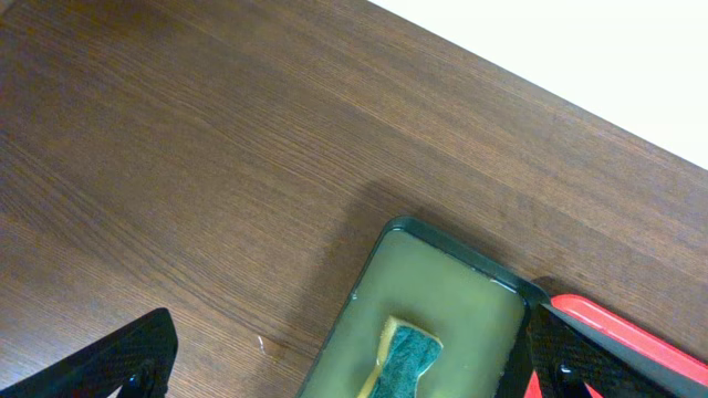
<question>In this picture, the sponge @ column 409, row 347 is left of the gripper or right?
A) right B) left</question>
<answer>A) right</answer>
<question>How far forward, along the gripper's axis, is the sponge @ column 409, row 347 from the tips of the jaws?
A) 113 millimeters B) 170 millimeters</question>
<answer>B) 170 millimeters</answer>
